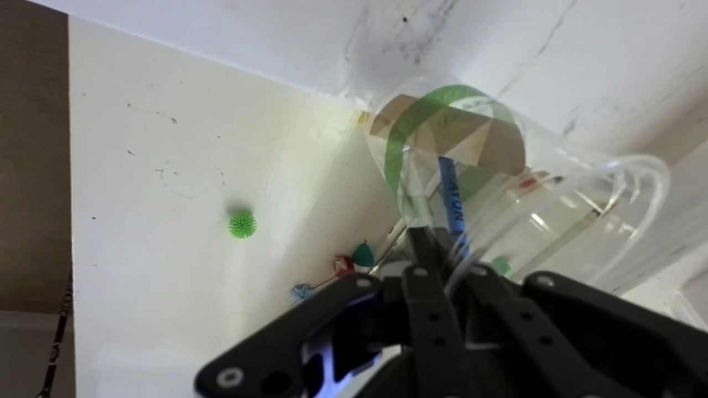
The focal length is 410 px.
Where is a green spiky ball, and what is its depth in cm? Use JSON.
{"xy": [241, 223], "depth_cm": 57.3}
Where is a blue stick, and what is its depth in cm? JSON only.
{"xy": [448, 176], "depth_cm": 17.0}
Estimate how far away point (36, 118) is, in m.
1.392
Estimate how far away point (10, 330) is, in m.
2.088
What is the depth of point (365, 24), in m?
0.192
